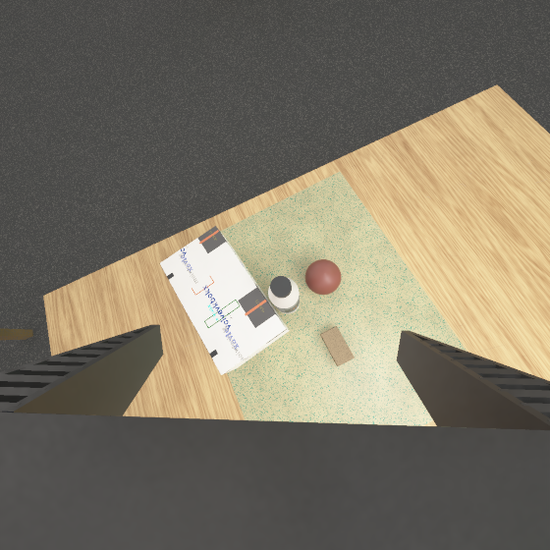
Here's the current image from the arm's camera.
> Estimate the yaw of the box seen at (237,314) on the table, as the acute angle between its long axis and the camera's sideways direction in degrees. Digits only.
56
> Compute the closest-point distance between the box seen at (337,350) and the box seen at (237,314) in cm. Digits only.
5.8
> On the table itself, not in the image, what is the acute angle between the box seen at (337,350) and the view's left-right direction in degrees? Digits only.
64
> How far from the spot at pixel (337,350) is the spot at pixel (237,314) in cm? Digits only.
19.0
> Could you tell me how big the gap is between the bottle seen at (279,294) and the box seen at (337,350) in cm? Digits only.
6.3
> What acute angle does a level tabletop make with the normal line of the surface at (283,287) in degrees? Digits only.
89
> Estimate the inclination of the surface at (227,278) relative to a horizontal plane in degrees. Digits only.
0
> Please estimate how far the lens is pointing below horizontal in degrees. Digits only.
73
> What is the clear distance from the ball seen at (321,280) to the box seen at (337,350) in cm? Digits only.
6.0
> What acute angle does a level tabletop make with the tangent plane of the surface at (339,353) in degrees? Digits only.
1
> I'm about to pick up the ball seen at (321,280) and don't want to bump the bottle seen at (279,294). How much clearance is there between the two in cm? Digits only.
2.2
